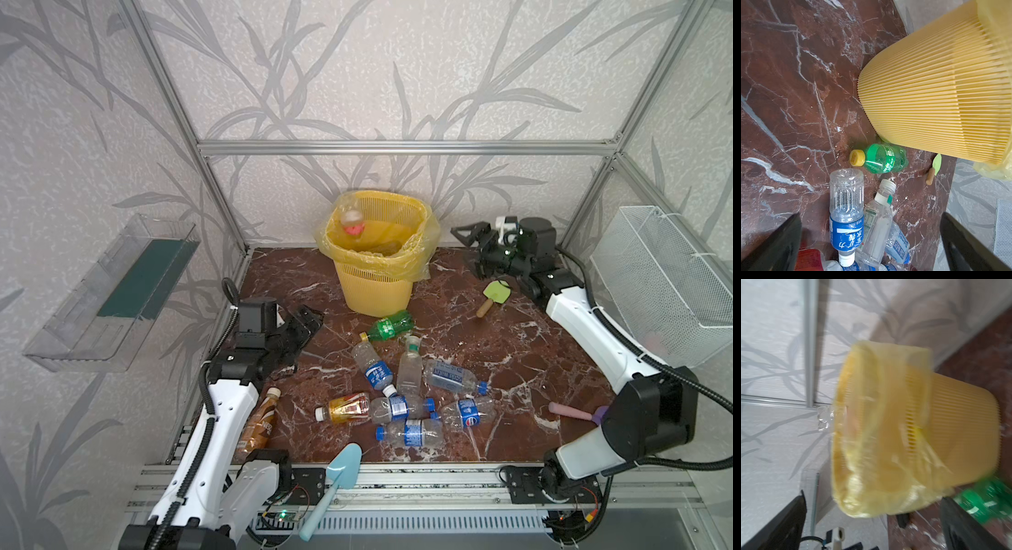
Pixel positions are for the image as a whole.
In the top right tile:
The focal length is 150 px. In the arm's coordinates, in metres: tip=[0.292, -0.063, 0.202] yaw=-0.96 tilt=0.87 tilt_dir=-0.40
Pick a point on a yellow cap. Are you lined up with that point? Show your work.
Yellow cap: at (857, 158)
Where the gripper would land, going straight down: (776, 166)
Offset right in the picture ≈ 0.123 m
Offset up in the picture ≈ 0.000 m
Picture right, in the arm's axes = (cos(yaw), sin(yaw)) = (cos(-0.96), sin(-0.96)) = (0.574, -0.819)
Picture up, in the arm's axes = (-sin(yaw), cos(yaw)) = (0.819, 0.574)
Move = offset right * picture right + offset up * picture up = 0.123 * (0.574, -0.819) + 0.000 * (0.819, 0.574) = (0.071, -0.101) m
Target = tip + move = (0.292, -0.063) + (0.071, -0.101) = (0.363, -0.164) m
Distance to move = sqrt(0.071^2 + (-0.101)^2) = 0.123 m
Lined up (within 0.02 m)? 0.123 >= 0.02, so no
